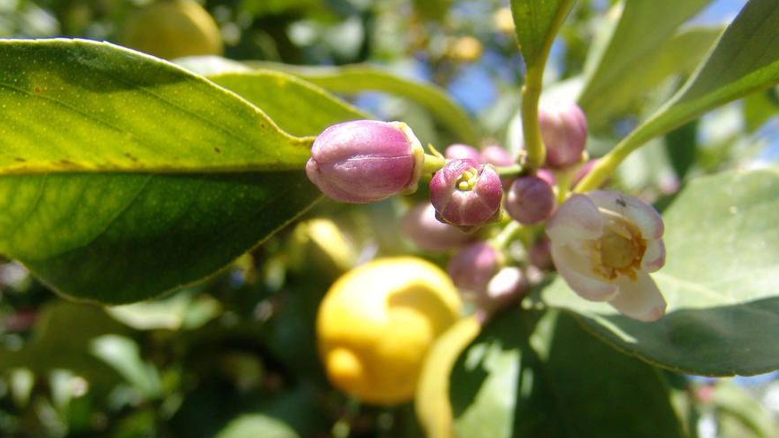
Check whether the width of the pink flower bud at [365, 161] is under 2.5 cm.
=> yes
I need the width of the green stem at [533, 117]. I need it in cm. Leave out the unit.
=> 0.3
how long the green stem at [533, 117] in real life
I need it in cm. Leave out the unit.
=> 1.6
What's the grasp width for the white flower in cm? Leave out the unit.
=> 1.7
In terms of depth, which comes first from the camera: the pink flower bud at [365, 161] or the green stem at [533, 117]?
=> pink flower bud
How long is the pink flower bud at [365, 161] in cm? Leave out the unit.
=> 1.6
